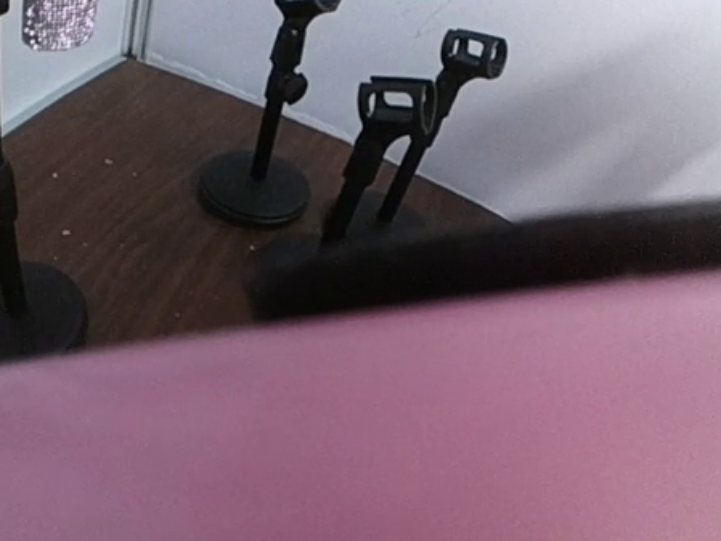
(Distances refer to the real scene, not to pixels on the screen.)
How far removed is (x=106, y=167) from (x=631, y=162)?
63.6cm

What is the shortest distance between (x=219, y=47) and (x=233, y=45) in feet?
0.076

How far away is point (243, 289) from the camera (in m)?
0.455

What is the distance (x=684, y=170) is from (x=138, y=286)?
0.669 meters

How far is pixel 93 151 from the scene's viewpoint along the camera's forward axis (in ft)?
1.705

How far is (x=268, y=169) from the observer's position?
558mm

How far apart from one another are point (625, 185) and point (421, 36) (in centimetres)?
33.4

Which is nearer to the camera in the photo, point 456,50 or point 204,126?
point 456,50

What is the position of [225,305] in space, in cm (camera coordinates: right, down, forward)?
(-11.2, 2.8, 43.8)

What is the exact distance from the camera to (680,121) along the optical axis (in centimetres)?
59.7

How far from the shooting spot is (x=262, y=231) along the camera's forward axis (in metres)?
0.515

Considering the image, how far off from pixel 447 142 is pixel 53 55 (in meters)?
0.524

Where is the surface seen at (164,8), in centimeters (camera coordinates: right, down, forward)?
(-27.8, -38.4, 69.1)

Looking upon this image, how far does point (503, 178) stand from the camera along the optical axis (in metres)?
0.728

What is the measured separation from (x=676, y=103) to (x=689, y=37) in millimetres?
89

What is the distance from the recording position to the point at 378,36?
25.70 inches

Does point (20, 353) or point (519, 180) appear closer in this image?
point (20, 353)

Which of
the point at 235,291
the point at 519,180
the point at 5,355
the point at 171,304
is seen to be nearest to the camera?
the point at 5,355

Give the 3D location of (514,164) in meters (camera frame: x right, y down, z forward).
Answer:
(0.208, -0.146, 0.708)

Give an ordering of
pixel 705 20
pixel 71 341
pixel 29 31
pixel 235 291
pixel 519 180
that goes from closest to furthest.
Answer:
pixel 29 31 → pixel 71 341 → pixel 235 291 → pixel 705 20 → pixel 519 180

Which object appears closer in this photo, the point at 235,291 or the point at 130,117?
the point at 235,291

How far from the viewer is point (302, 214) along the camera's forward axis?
0.551 meters

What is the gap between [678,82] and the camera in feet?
1.864
